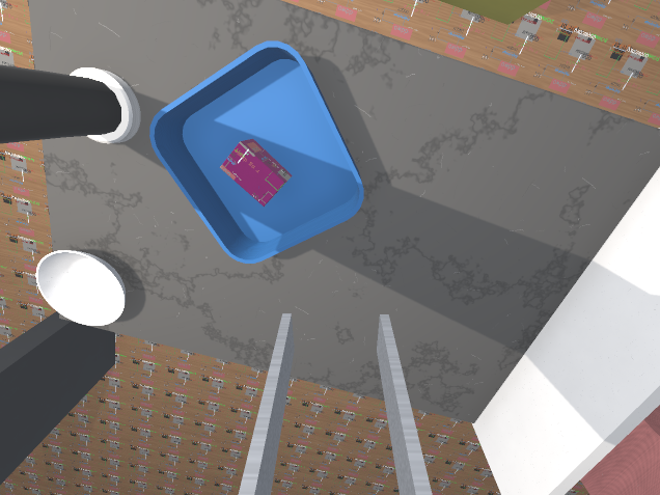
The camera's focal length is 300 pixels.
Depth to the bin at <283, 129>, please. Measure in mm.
The camera is 403 mm from the bin at <283, 129>.
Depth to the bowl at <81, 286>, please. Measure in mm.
The camera is 518 mm from the bowl at <81, 286>.
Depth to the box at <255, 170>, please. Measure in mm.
The camera is 370 mm from the box at <255, 170>.
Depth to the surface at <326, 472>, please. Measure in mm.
The camera is 1996 mm from the surface at <326, 472>.
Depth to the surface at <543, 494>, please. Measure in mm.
The camera is 434 mm from the surface at <543, 494>.
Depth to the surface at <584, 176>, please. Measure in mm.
The camera is 410 mm from the surface at <584, 176>.
